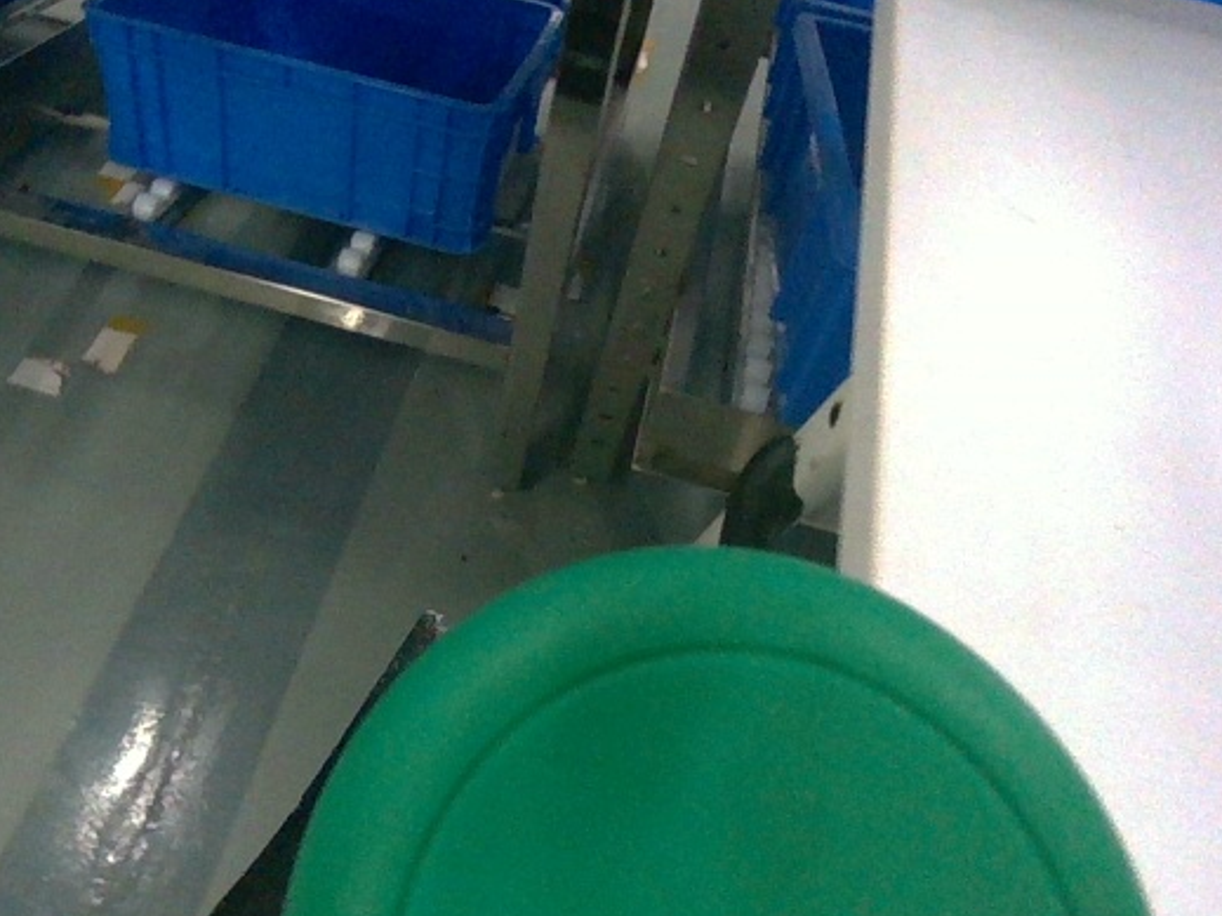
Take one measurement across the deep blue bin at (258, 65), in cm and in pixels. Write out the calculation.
Physical size ≈ 42.9 cm
Edges: (89, 21), (513, 132)
Apparent size = √((513 - 89)² + (132 - 21)²) = 438 px
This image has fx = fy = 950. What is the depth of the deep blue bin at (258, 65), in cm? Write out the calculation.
Depth = focal length · physical size / apparent size = 950 · 42.9 / 438 = 93.0 cm
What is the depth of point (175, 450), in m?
1.134
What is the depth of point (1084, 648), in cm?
25.8
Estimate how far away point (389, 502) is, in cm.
112.1
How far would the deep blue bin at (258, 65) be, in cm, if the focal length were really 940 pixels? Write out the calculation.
Depth = focal length · physical size / apparent size = 940 · 42.9 / 438 = 92.1 cm
